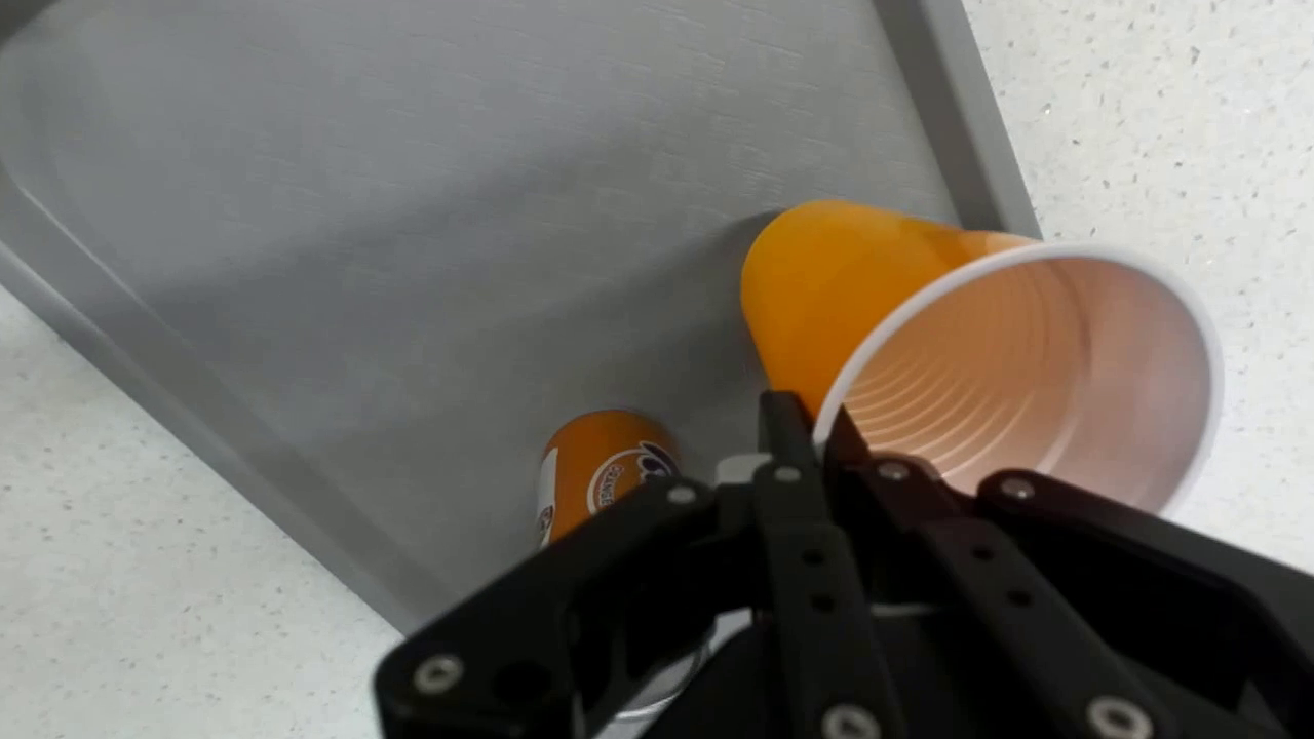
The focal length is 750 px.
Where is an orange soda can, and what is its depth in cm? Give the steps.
Position in the image: (609, 450)
Edge pixels: (538, 494), (661, 427)
Apparent size = sqrt((661 - 538)**2 + (494 - 427)**2) = 140 px
Physical size ~ 5.5 cm
Depth = focal length * physical size / apparent size = 750 * 5.5 / 140 = 29.5 cm
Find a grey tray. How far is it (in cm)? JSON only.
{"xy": [381, 217], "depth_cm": 25.8}
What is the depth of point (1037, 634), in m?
0.081
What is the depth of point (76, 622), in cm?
32.9
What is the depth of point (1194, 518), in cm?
36.8
